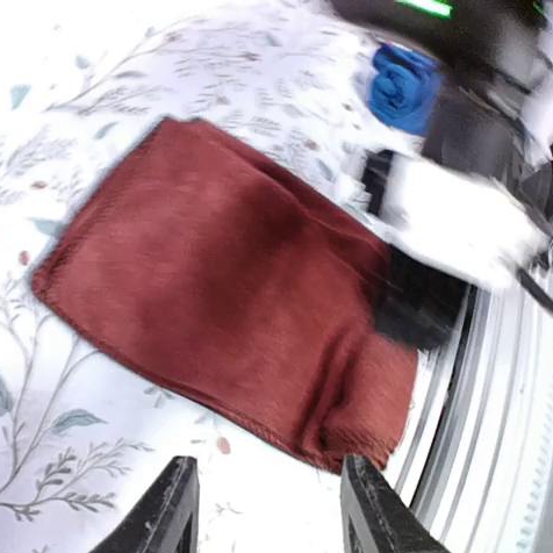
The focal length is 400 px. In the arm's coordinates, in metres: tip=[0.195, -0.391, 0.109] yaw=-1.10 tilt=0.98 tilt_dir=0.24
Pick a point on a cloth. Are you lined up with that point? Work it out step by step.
Cloth: at (205, 237)
Spot straight below the gripper: (204, 469)
Offset right in the picture ≈ -0.010 m
Offset up in the picture ≈ 0.123 m
Picture right, in the arm's axes = (cos(yaw), sin(yaw)) = (cos(-1.10), sin(-1.10)) = (0.454, -0.891)
Picture up, in the arm's axes = (-sin(yaw), cos(yaw)) = (0.891, 0.454)
Move = offset right · picture right + offset up · picture up = -0.010 · (0.454, -0.891) + 0.123 · (0.891, 0.454) = (0.105, 0.065) m
New position = tip + move = (0.195, -0.391) + (0.105, 0.065) = (0.300, -0.326) m
Distance to move = √(0.105² + 0.065²) = 0.123 m
Lined up (within 0.02 m)? 0.123 ≥ 0.02, so no
